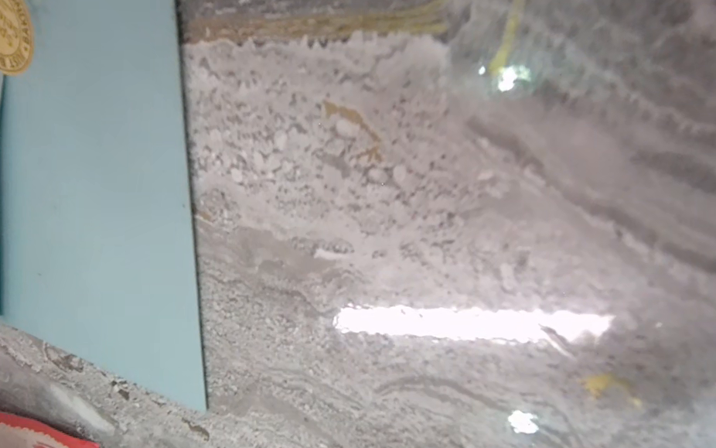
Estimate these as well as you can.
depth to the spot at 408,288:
0.123 metres
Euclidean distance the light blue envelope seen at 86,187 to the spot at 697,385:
0.159 metres
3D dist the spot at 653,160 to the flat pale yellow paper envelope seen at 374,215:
not visible
